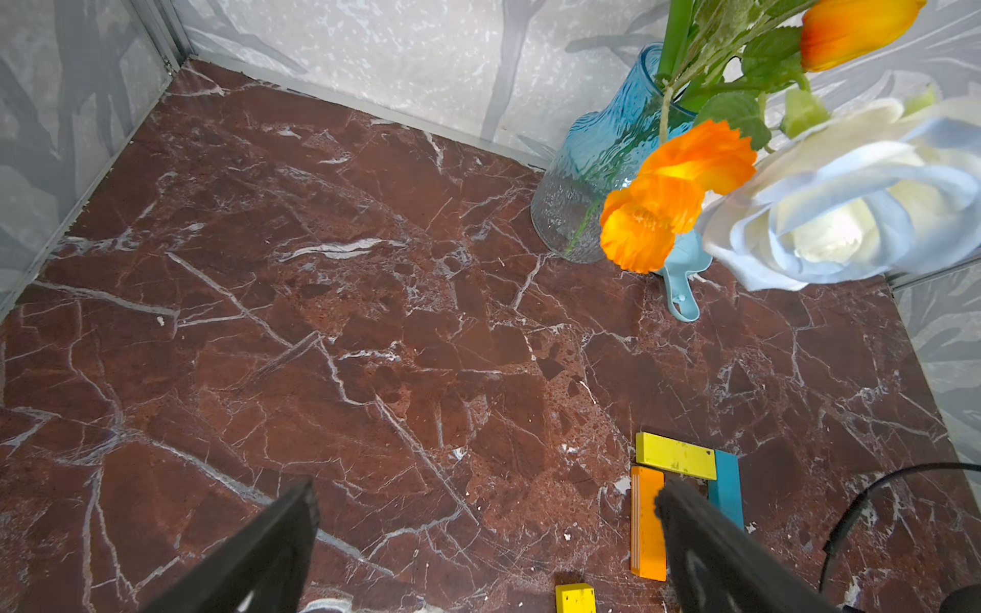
1. What's the spacing between the jaw tips and the orange block near <649, 556>?
My estimate: 31.6 centimetres.
2. what's the forward distance to the yellow bar near <666, 454> from the fingertips along the gripper's pointing direction
19.3 centimetres in the pointing direction.
3. How much more must the gripper move forward for its fingers to be level with the teal bar near <723, 488>?
18.0 centimetres or so.
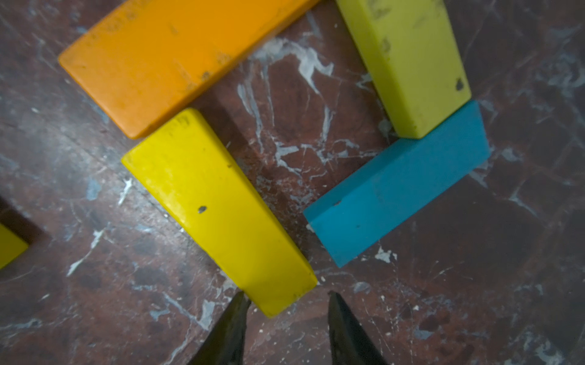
4. What's the spacing between the jaw tips and the orange block near <161, 48>?
My estimate: 10.3 centimetres.
5. what's the forward distance to the teal-blue block near <415, 170> from the fingertips along the gripper's pointing direction
2.5 centimetres in the pointing direction.
6. How much more must the gripper move forward for its fingers to be level with the yellow block near <401, 32>?
3.1 centimetres or so.
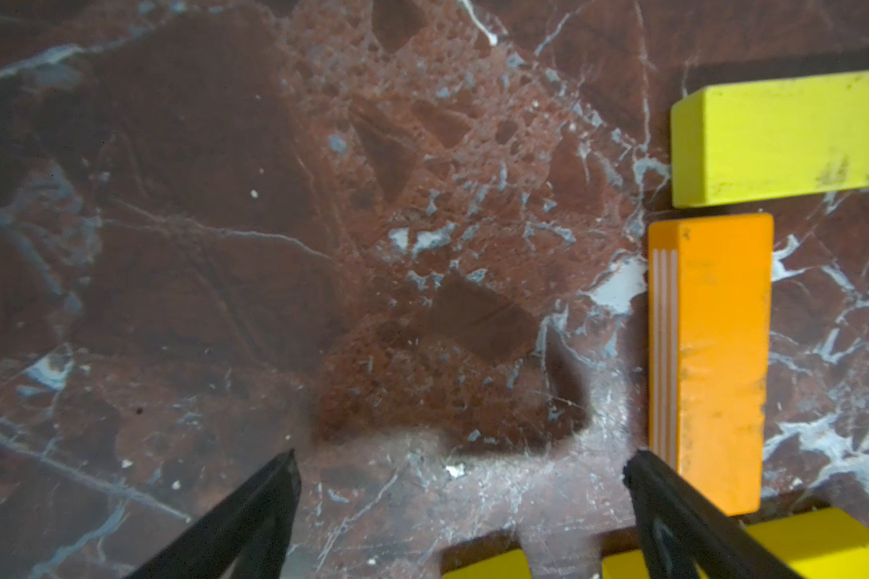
7. What's the spacing between the jaw tips and the yellow bar near <792, 137>?
My estimate: 12.4 centimetres.
8. what's the forward distance to the orange block near <710, 255> from the fingertips along the gripper's pointing direction
2.3 centimetres in the pointing direction.
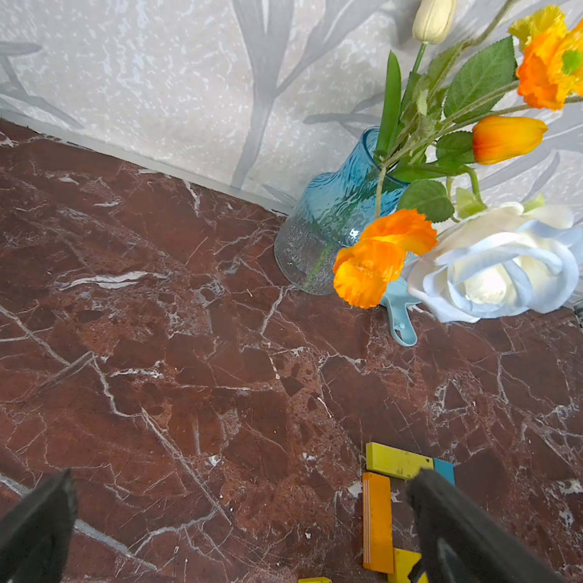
9. What's the spacing between the jaw tips and the yellow bar near <387, 460>?
My estimate: 38.1 centimetres.
10. what's the forward distance to the orange bar near <377, 492> from the fingertips along the gripper's pointing direction
18.7 centimetres in the pointing direction.
